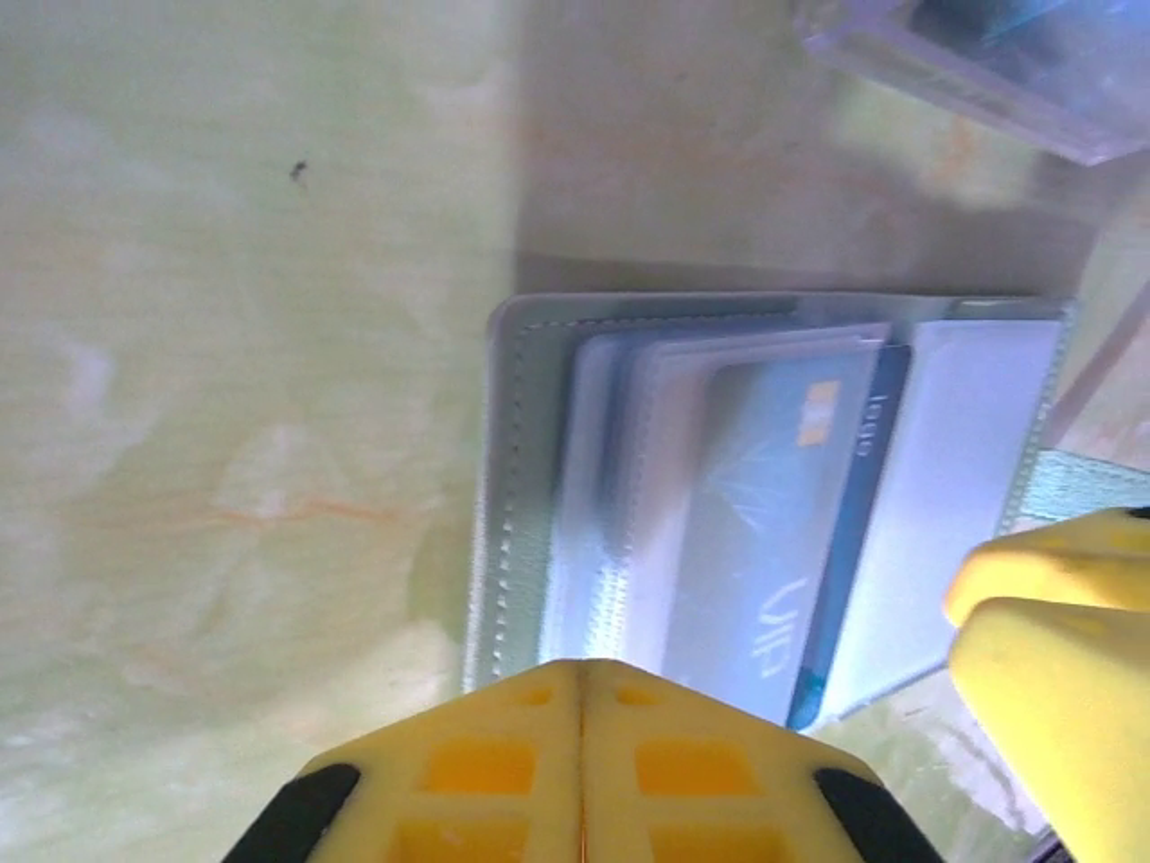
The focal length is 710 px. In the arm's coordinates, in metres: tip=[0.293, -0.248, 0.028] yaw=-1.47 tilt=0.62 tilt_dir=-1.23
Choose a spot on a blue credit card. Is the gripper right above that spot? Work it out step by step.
Blue credit card: at (780, 427)
Where the gripper would land: (557, 626)
Gap right in the picture ~ 0.040 m
Gap up in the picture ~ 0.023 m
Picture right, in the arm's axes = (cos(yaw), sin(yaw)) = (cos(-1.47), sin(-1.47)) = (0.101, -0.995)
Picture up, in the arm's axes = (-sin(yaw), cos(yaw)) = (0.995, 0.101)
Move = gap right * picture right + gap up * picture up = 0.040 * (0.101, -0.995) + 0.023 * (0.995, 0.101) = (0.027, -0.037) m
Goal = tip + move = (0.293, -0.248) + (0.027, -0.037) = (0.320, -0.285) m
Distance to move = sqrt(0.027**2 + (-0.037)**2) = 0.046 m
Lined up (within 0.02 m)? 0.046 >= 0.02, so no
